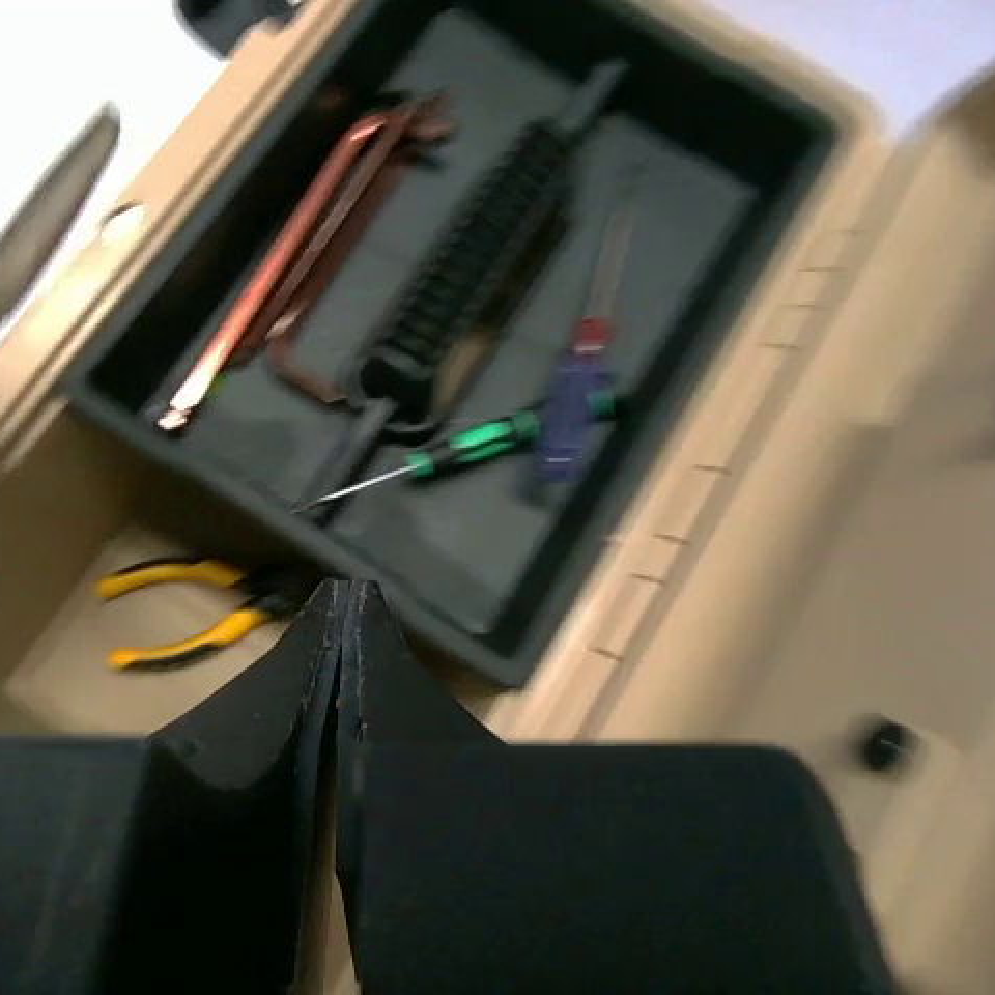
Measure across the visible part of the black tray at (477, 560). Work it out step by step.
Physical size ≈ 19.8 cm
Opposite edges: (240, 155), (680, 409)
Size in the image = √((680 - 240)² + (409 - 155)²) = 508 px
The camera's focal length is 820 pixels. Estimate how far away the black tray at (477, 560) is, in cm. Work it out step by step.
Distance = focal length × physical size / size in the image = 820 × 19.8 / 508 = 32.0 cm
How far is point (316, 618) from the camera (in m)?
0.12
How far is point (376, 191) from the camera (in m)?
0.36
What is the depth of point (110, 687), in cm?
43.8
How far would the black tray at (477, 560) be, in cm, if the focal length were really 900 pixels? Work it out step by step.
Distance = focal length × physical size / size in the image = 900 × 19.8 / 508 = 35.1 cm
